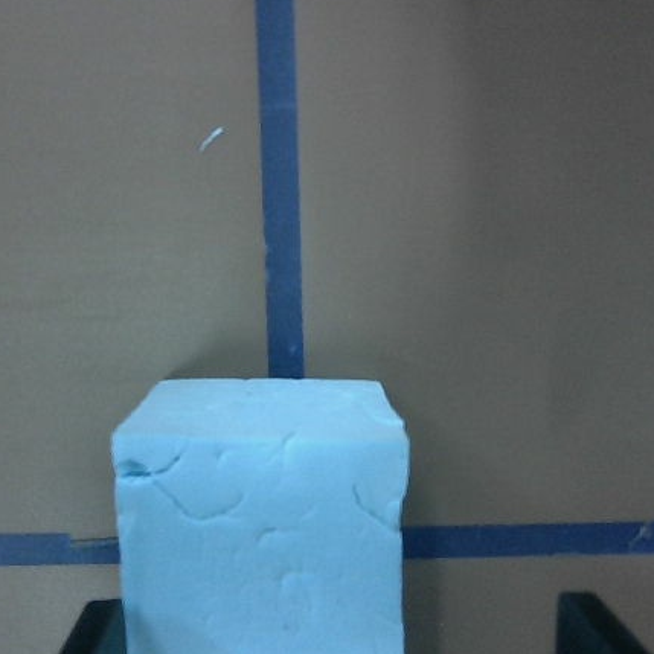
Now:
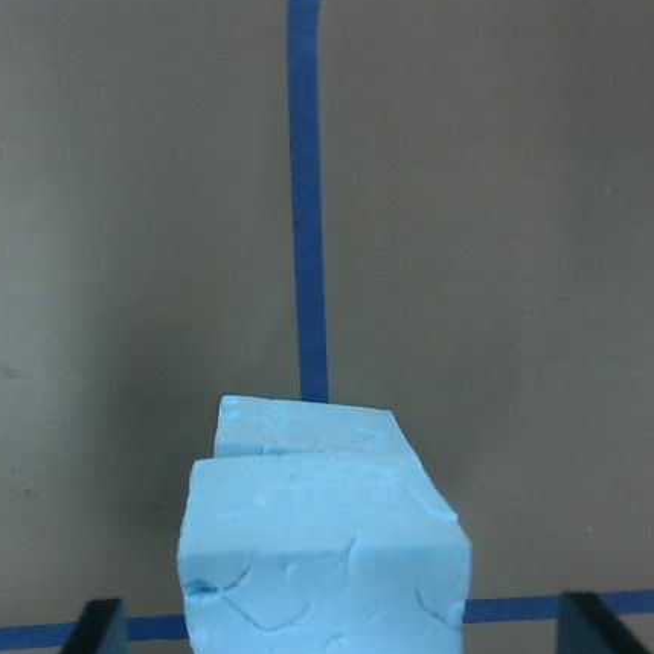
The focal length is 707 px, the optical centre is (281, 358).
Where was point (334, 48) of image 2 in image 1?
out of view
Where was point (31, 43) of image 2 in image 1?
out of view
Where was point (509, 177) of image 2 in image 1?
out of view
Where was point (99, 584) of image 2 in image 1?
out of view
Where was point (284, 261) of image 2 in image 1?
out of view
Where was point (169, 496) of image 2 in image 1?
out of view
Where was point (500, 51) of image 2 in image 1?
out of view
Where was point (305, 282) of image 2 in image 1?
out of view
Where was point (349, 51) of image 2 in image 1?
out of view
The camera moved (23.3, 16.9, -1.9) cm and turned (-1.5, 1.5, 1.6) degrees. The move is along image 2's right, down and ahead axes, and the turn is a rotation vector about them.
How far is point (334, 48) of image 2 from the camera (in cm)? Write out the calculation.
Match in image 1: out of view, so can't triangulate
Depth ≈ 23.2 cm
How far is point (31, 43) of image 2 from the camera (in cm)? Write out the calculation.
Match in image 1: out of view, so can't triangulate
Depth ≈ 23.1 cm
